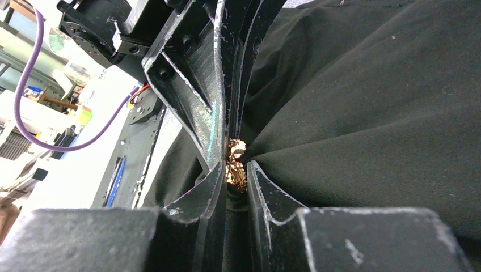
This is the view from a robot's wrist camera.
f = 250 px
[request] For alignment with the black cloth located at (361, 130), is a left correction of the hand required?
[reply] No
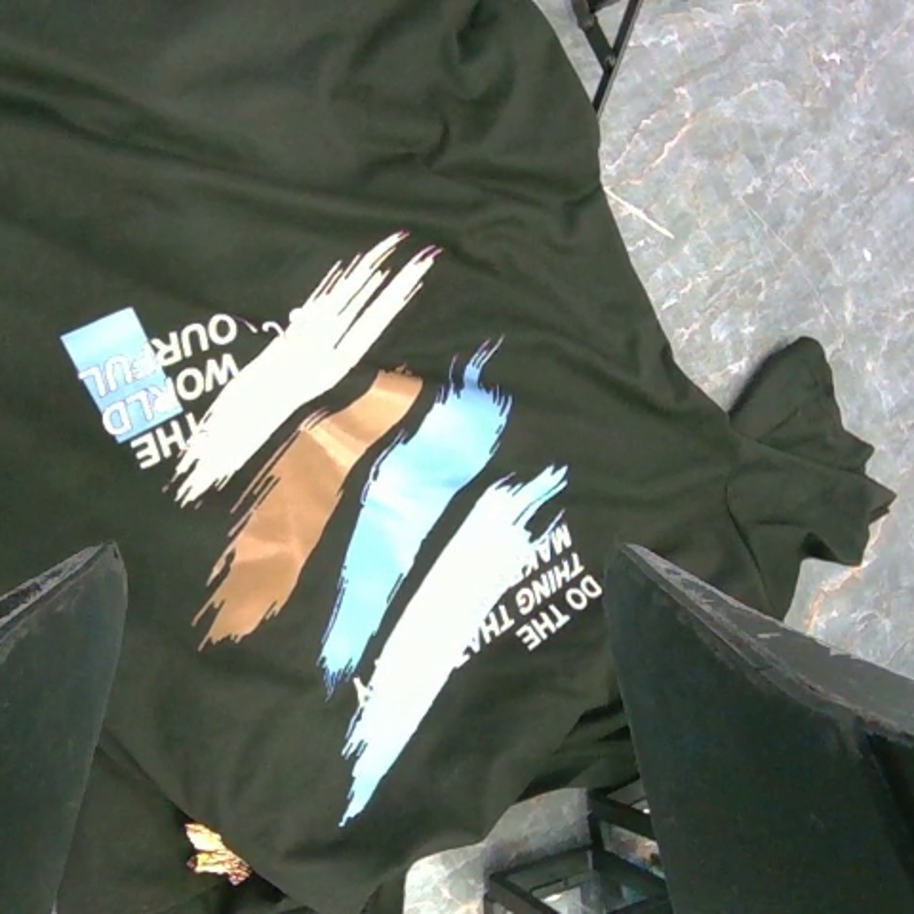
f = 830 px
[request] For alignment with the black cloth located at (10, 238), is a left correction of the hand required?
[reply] Yes
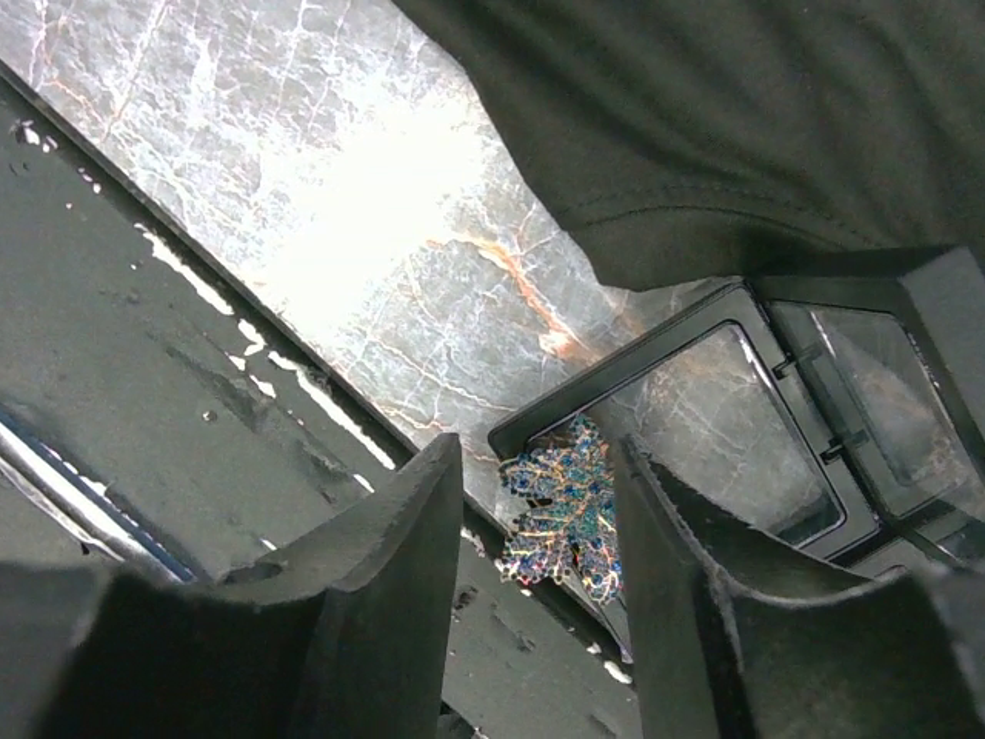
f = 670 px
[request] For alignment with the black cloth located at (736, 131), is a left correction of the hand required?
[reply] No
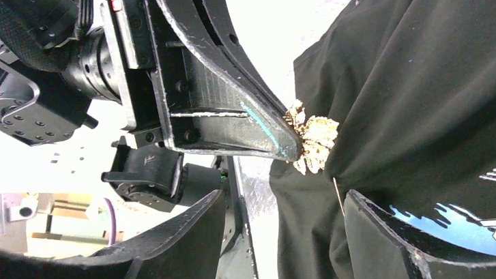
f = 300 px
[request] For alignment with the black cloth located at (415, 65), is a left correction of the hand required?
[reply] No
